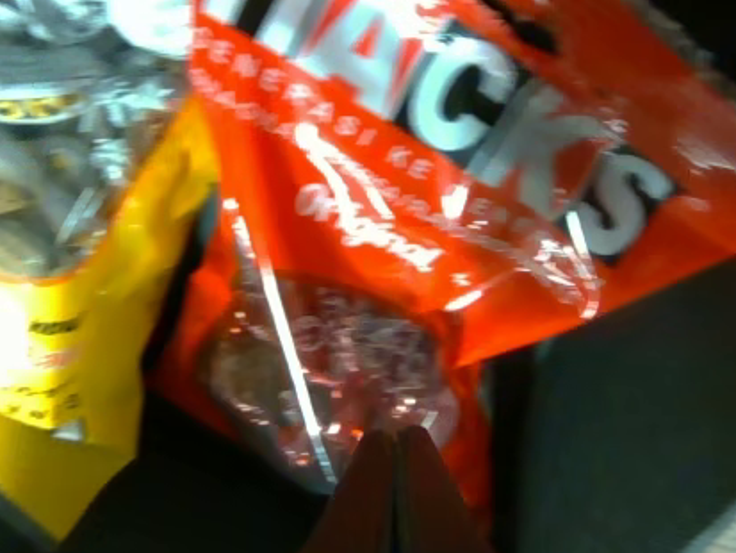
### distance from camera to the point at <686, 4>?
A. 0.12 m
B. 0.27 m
A. 0.12 m

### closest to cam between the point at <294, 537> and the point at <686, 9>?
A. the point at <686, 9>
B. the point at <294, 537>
A. the point at <686, 9>

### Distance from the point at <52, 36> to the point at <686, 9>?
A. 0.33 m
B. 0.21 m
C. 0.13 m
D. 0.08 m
C. 0.13 m

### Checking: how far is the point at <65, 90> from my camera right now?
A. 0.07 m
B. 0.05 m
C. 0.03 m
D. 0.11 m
D. 0.11 m

